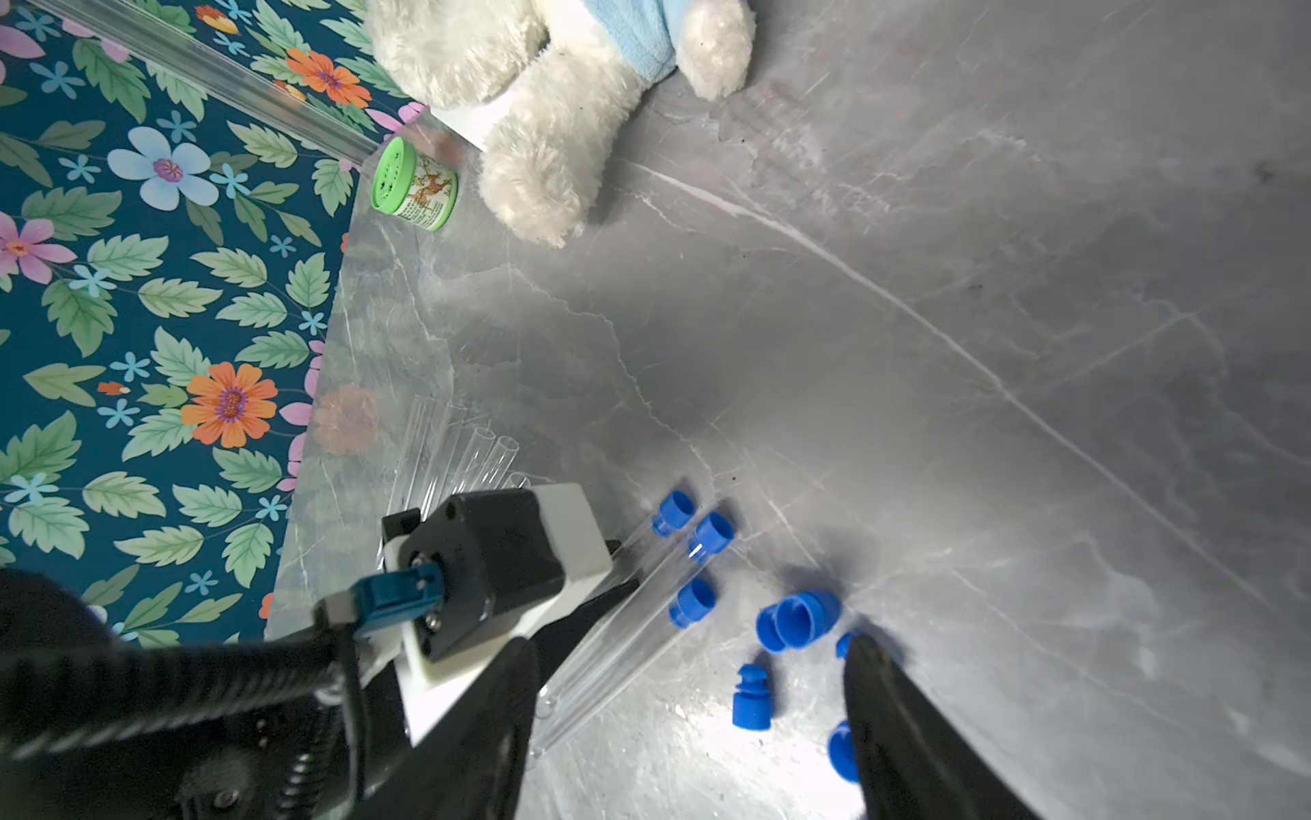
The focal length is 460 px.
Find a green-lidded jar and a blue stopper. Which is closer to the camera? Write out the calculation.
Green-lidded jar: pixel (416, 183), depth ≈ 43.2 cm
Blue stopper: pixel (753, 707), depth ≈ 18.3 cm
Depths: 18.3 < 43.2
Answer: blue stopper
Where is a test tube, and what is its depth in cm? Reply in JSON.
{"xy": [694, 602], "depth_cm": 20.6}
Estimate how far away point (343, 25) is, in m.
0.506
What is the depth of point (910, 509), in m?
0.173
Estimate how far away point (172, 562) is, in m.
0.566
